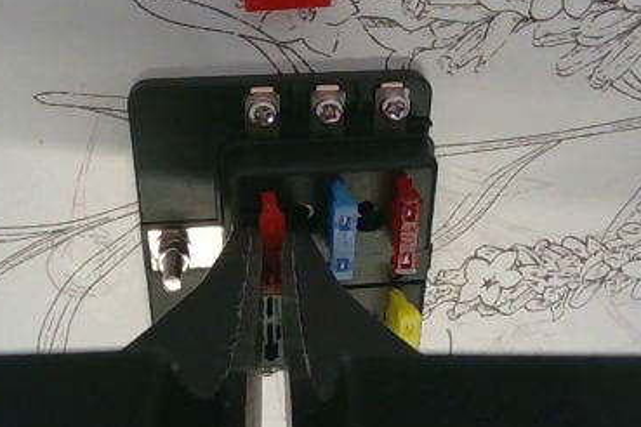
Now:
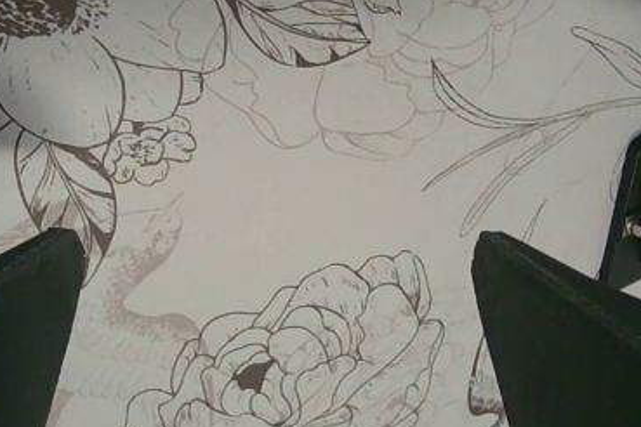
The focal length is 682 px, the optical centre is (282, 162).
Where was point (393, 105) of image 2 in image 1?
out of view
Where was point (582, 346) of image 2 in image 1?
on the gripper
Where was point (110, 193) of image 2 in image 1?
out of view
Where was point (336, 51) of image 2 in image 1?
out of view
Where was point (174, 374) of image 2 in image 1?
out of view
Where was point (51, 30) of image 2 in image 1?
out of view
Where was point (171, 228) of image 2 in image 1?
out of view
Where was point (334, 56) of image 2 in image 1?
out of view
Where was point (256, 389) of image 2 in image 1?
out of view
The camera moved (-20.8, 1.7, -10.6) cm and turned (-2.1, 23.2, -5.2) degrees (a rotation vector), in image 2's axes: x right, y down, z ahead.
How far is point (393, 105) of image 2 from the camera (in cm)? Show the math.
In image 1: out of view, so can't triangulate
Estimated depth: about 21.0 cm
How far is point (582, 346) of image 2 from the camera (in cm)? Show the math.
In image 1: it moves with the camera, so can't triangulate
Estimated depth: about 9.7 cm
